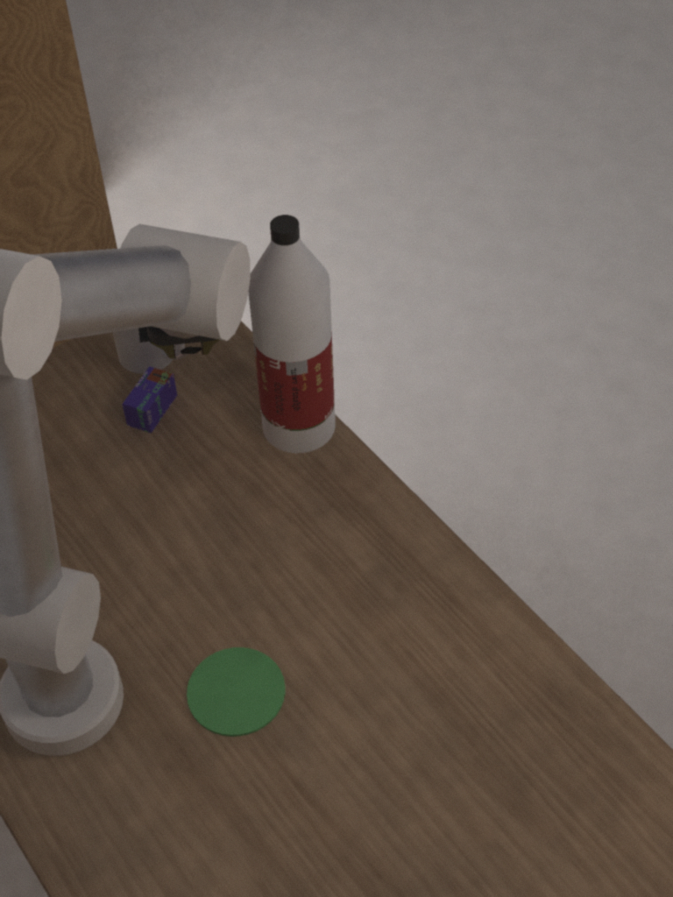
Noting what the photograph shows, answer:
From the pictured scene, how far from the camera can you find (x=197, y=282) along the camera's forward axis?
43.40 inches

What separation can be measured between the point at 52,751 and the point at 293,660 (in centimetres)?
25.7

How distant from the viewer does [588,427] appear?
2320mm

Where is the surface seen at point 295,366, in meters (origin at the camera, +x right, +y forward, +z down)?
(-0.045, 1.356, -0.090)

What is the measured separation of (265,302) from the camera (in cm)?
129.5

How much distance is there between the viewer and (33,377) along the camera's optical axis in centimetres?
156.0

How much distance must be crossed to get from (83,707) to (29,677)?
0.280ft

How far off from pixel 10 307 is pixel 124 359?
0.676 m

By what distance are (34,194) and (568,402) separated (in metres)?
1.089

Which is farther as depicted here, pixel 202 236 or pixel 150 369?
pixel 150 369

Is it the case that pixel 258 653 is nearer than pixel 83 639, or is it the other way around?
pixel 83 639

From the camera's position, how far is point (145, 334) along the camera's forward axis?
1304 mm

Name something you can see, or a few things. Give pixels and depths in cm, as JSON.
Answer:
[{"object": "bottle", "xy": [293, 342], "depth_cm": 132.7}, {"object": "coaster", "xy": [236, 691], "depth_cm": 126.2}]

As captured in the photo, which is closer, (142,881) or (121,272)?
(121,272)

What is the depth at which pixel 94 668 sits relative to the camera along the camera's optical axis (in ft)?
4.092

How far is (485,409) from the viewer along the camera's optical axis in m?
2.356

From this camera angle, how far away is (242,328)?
1.608 meters

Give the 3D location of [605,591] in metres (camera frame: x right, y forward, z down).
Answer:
(0.454, 2.085, 0.241)
